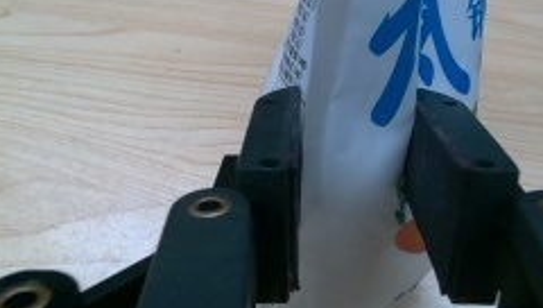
What's the distance to the surface at (351, 189) from the camera position in inches? A rough figure will do.
4
In this image, is the surface at (127, 220) over 13 in away from the camera?
no
How far is the surface at (16, 250) from me, looking through this camera in inches? A rough figure will do.
7
What is the depth value of the surface at (12, 26) in inches? A rough figure will do.
10
What's the depth to the surface at (93, 125) in inches? A rough figure will do.
9
Could you check if the surface at (46, 184) is closer to the camera than 10 in?
yes
How far is the surface at (315, 214) from me, looking through this camera in inches? A rough figure will do.
4
